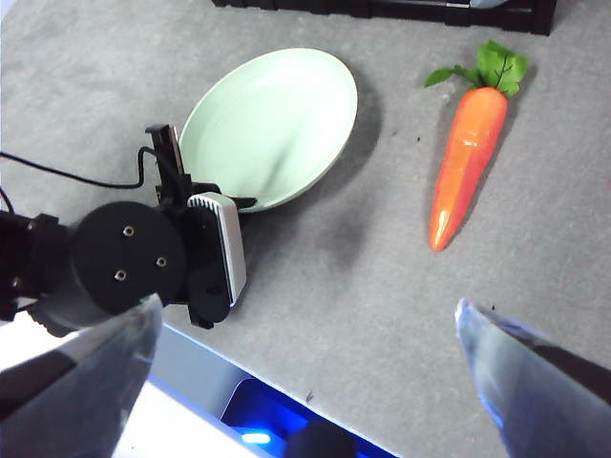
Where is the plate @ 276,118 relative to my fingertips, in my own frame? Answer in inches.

left by 1.5 inches; up by 0.5 inches; forward by 14.4 inches

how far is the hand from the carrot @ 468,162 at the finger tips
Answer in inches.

10.3 inches

